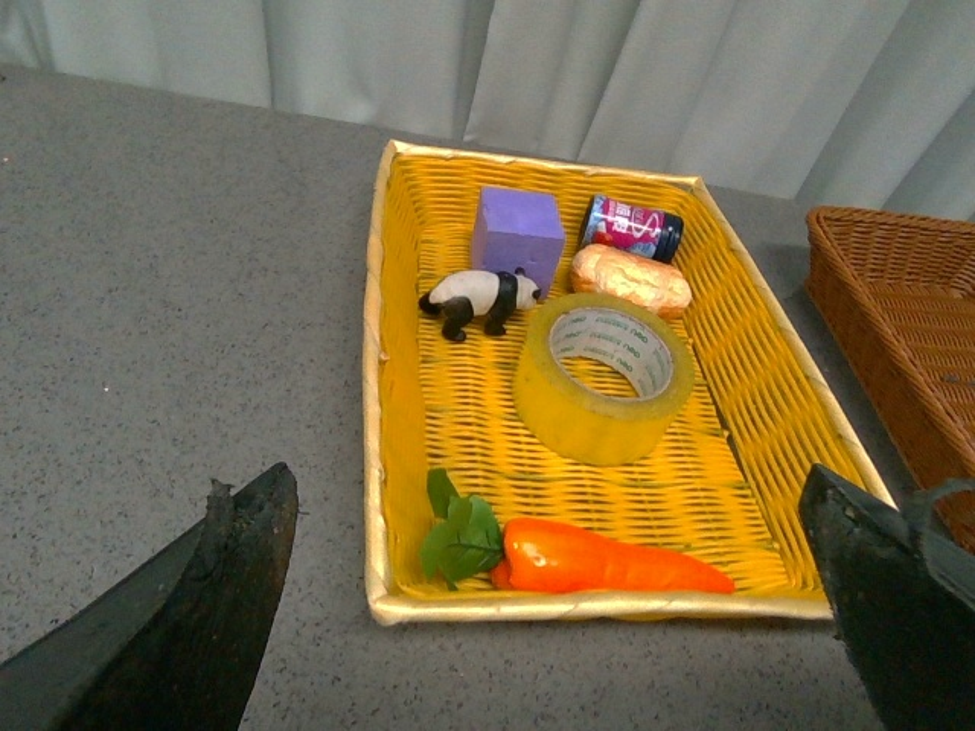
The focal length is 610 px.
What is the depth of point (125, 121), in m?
0.558
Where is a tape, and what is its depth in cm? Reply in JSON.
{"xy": [590, 427], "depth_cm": 36.1}
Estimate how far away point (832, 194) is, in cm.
71.5
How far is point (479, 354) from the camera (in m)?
0.434
